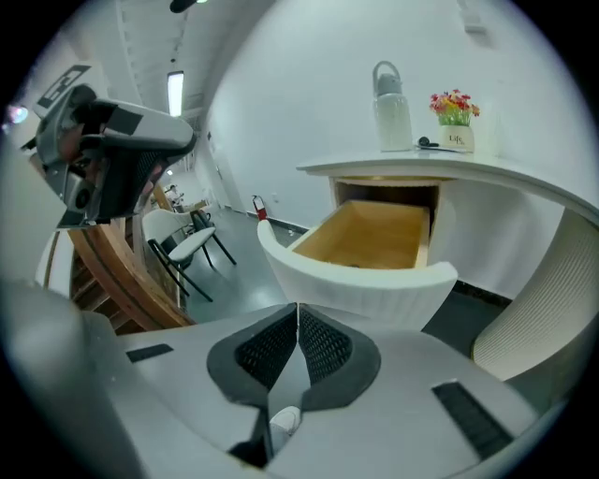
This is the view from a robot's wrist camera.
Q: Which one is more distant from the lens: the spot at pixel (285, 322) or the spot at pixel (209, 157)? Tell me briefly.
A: the spot at pixel (209, 157)
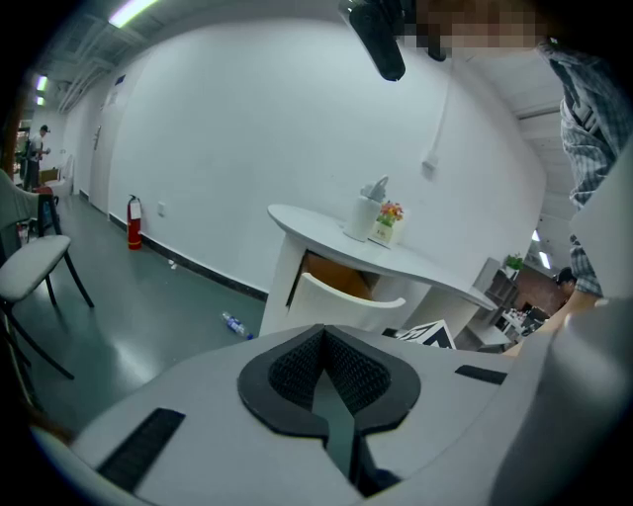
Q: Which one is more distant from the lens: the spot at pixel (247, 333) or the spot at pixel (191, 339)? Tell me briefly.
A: the spot at pixel (247, 333)
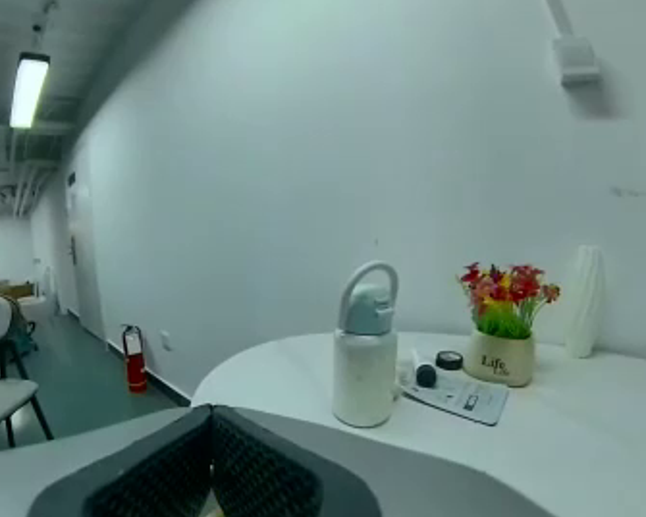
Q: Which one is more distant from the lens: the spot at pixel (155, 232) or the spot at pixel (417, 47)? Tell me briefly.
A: the spot at pixel (155, 232)
